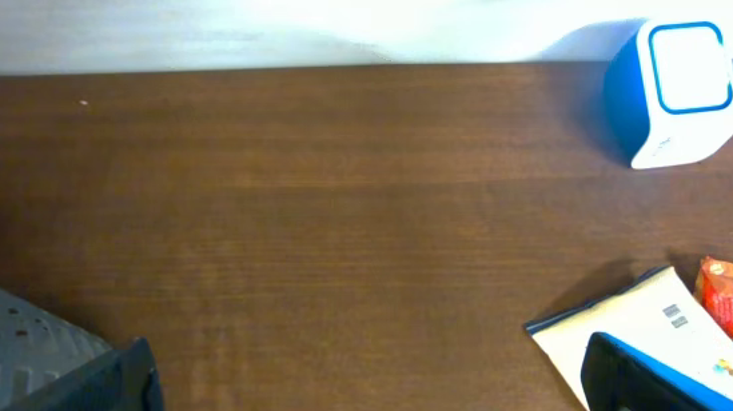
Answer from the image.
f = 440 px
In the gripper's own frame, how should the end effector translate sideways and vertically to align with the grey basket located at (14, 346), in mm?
left by 182 mm / down by 87 mm
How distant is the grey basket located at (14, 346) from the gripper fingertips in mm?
223 mm
